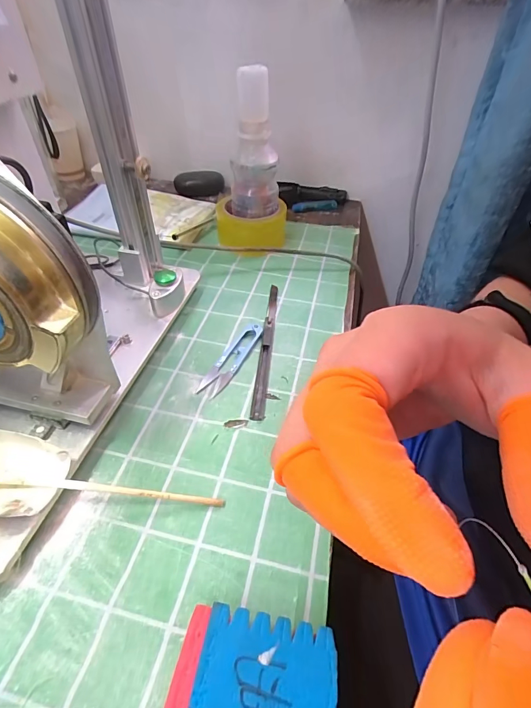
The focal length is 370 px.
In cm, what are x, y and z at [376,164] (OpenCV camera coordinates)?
(18.2, -31.0, 61.0)

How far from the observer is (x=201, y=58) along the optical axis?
775 millimetres

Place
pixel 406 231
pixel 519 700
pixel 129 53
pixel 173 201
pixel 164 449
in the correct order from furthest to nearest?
pixel 129 53 > pixel 406 231 > pixel 173 201 > pixel 164 449 > pixel 519 700

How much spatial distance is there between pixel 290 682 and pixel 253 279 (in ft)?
1.274

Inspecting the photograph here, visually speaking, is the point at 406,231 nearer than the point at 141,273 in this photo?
No

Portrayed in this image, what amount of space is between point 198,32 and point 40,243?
0.744 m

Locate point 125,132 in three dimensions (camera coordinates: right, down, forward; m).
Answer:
(-0.128, -0.203, 0.341)

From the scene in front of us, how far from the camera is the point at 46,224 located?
7.58 inches

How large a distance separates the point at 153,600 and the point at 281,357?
227 millimetres

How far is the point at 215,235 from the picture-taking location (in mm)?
567

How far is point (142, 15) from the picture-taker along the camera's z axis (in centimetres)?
68.4

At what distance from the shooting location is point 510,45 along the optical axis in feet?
1.454

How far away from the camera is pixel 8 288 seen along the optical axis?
0.182 metres

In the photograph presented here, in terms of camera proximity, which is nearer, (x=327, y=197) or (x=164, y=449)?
(x=164, y=449)

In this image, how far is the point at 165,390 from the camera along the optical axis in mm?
346

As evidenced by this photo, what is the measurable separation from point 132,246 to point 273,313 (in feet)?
0.561

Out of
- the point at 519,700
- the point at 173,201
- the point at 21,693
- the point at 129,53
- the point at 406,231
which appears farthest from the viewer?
the point at 129,53

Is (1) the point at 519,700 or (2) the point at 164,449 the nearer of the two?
(1) the point at 519,700

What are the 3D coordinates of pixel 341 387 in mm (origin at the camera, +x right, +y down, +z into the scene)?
(20, 9, 100)

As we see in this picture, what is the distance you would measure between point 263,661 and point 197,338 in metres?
0.278

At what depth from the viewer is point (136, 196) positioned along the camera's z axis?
37.9 centimetres

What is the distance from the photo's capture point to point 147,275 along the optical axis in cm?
42.7

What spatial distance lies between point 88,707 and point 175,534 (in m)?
0.092
